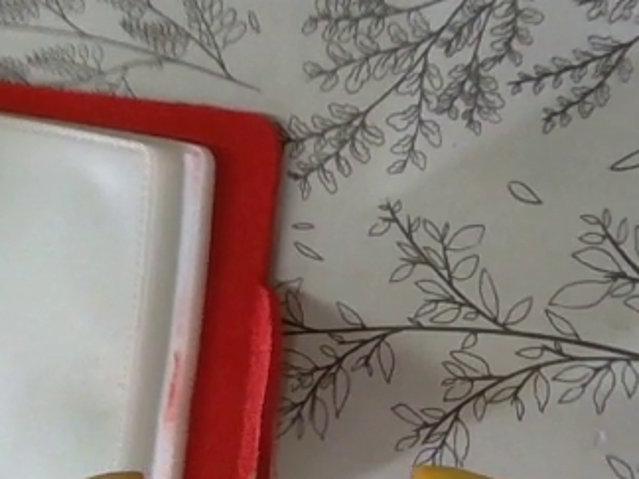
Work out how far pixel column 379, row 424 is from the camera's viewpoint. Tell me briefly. Close to 13.5 centimetres.
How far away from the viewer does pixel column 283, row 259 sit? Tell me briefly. I'd say 13.7 centimetres.
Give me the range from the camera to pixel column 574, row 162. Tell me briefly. 12.1 centimetres.
